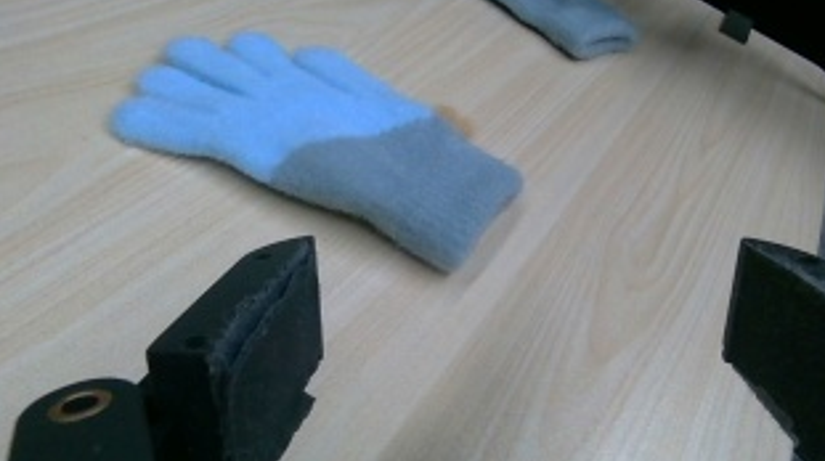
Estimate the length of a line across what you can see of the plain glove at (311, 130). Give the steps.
Actual size ≈ 13.3 cm
Edges: (154, 66), (503, 209)
Size in pixels = √((503 - 154)² + (209 - 66)²) = 377 px
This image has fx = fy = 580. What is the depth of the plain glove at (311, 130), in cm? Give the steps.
Depth = focal length × actual size / size in pixels = 580 × 13.3 / 377 = 20.5 cm
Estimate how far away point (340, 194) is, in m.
0.180
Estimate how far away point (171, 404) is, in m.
0.064
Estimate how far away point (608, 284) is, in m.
0.208
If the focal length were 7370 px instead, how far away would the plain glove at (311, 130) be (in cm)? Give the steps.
Depth = focal length × actual size / size in pixels = 7370 × 13.3 / 377 = 260.0 cm
